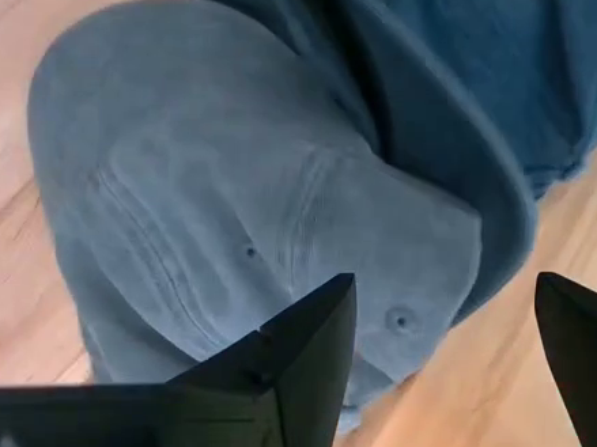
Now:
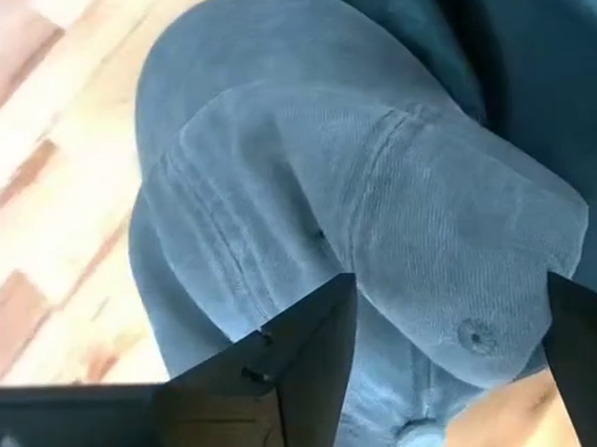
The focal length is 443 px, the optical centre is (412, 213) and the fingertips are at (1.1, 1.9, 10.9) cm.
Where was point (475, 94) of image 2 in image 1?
[373, 133]
